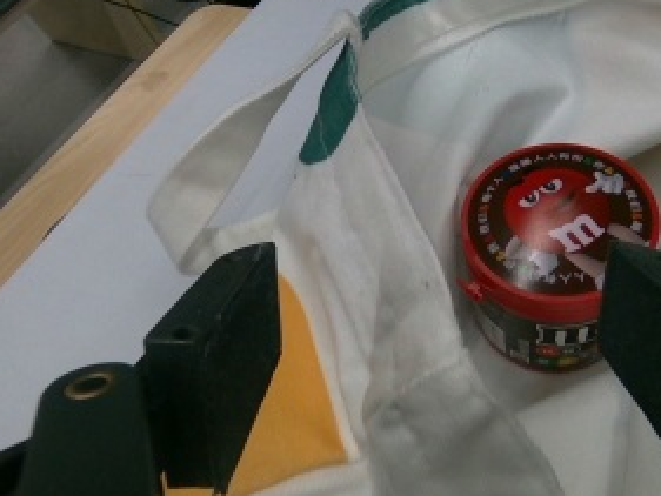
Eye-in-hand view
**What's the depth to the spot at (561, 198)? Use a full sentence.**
The z-distance from the camera to the spot at (561, 198) is 0.163 m.

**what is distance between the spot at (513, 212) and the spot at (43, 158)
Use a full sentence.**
From the spot at (513, 212) to the spot at (43, 158) it is 1.579 m.

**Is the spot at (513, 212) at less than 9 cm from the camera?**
no

